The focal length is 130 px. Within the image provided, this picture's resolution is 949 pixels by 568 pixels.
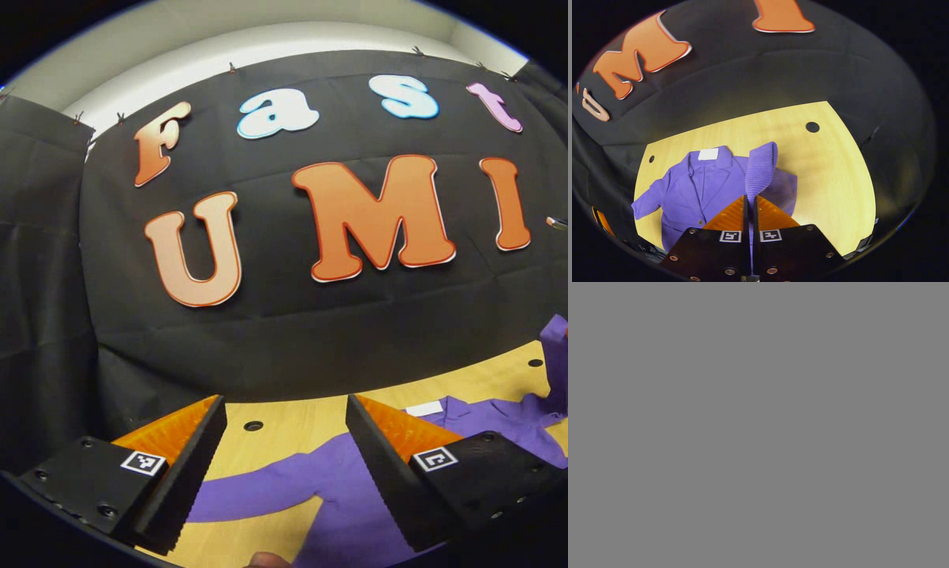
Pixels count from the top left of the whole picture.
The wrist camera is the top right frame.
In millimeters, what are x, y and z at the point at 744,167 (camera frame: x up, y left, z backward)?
(-94, 48, -394)

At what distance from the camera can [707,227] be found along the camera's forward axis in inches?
2.73

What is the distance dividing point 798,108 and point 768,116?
0.457ft

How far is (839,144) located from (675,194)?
0.64 m

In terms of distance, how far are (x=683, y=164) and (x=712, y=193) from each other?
20.2 cm

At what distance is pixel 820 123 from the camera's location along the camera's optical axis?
46.2cm

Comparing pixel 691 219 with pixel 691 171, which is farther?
pixel 691 171

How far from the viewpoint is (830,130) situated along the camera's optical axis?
1.434 feet

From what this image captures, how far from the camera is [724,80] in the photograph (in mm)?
330

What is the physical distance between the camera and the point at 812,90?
1.439 feet

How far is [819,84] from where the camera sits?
402 millimetres

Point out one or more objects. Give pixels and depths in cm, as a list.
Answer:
- jacket [697, 188]: 37.5 cm
- worktop [832, 172]: 33.4 cm

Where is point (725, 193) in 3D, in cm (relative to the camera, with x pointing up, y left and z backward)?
(-18.2, 10.3, -34.9)

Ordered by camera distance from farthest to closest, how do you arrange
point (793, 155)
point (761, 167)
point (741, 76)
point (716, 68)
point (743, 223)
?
point (793, 155), point (741, 76), point (716, 68), point (761, 167), point (743, 223)

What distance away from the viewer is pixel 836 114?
477 millimetres

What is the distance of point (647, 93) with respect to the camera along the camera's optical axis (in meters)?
0.26

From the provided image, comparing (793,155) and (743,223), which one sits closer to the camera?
(743,223)

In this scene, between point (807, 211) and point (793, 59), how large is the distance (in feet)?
1.55
